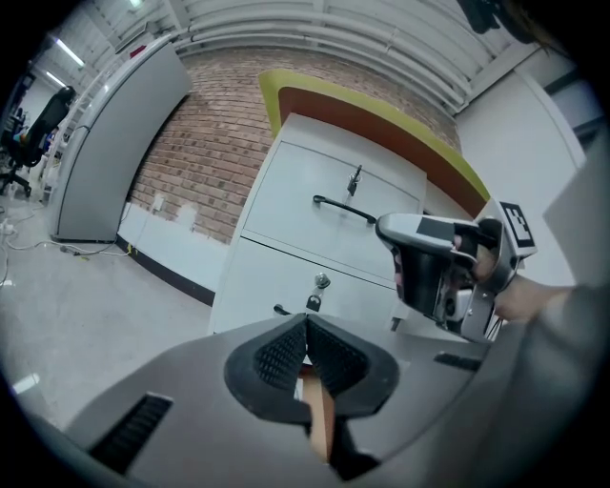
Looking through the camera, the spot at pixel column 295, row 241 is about 23.1 cm away.
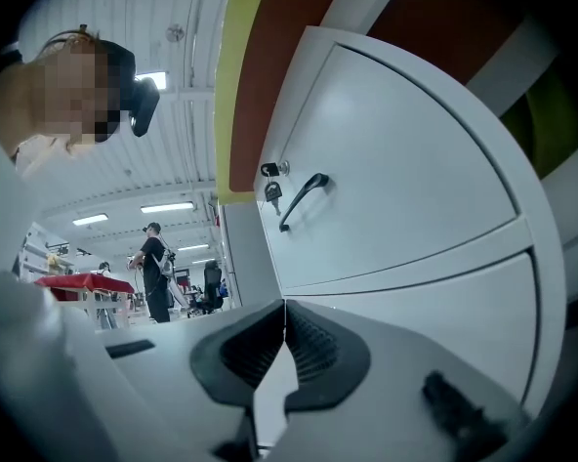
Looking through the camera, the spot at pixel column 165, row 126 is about 151.3 cm away.
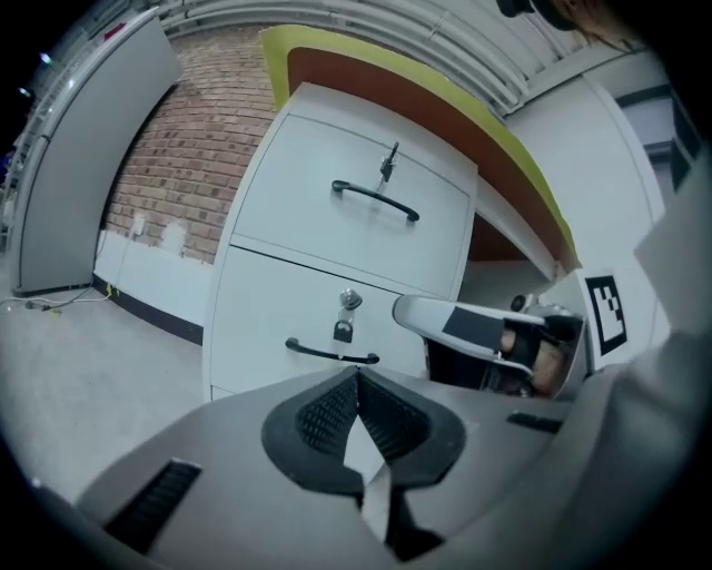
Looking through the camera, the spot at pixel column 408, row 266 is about 21.1 cm away.
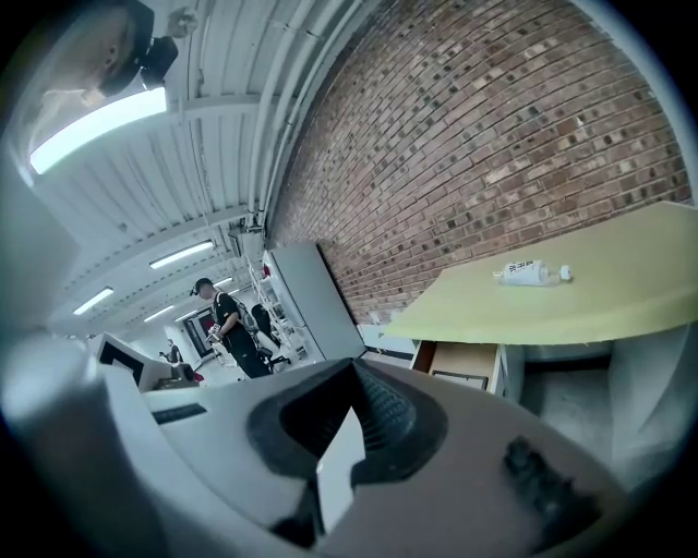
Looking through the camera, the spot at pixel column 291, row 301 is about 156.5 cm away.
